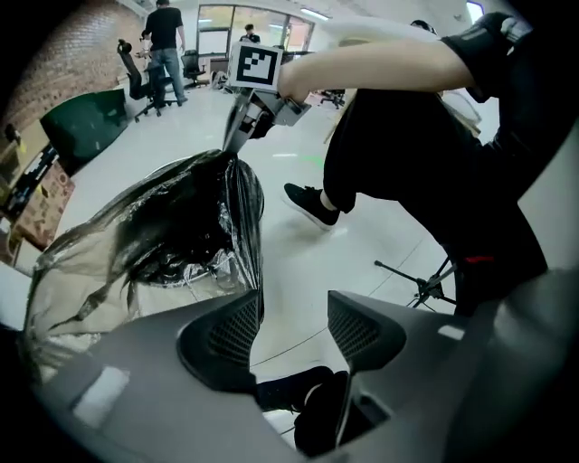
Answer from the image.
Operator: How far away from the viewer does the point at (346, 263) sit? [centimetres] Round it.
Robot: The camera is 51cm from the point at (346, 263).
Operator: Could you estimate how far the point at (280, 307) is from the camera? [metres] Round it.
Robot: The point at (280, 307) sits about 0.39m away.
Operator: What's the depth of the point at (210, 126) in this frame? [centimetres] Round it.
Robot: 94cm, roughly.
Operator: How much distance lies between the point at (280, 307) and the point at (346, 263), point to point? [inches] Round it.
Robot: roughly 12in
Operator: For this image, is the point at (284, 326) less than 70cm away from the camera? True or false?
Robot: True.
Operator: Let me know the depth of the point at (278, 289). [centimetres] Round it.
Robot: It's about 41cm away.
